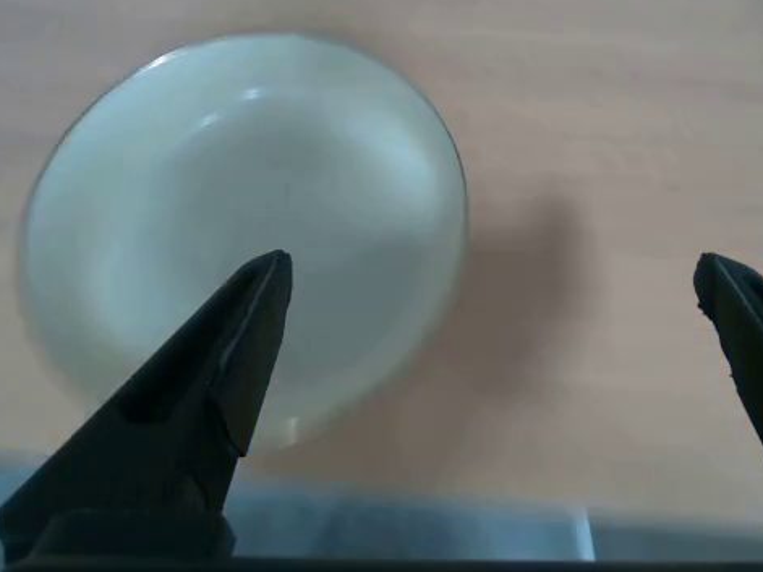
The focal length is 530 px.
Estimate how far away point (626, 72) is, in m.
0.215
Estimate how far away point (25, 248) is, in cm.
17.9
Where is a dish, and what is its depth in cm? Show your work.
Location: (250, 232)
Edges: (36, 184), (452, 286)
Span in pixels = √((452 − 36)² + (286 − 184)²) = 428 px
Physical span ≈ 14.9 cm
Distance from the camera = focal length × physical span / span in pixels = 530 × 14.9 / 428 = 18.5 cm
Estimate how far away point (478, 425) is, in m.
0.161
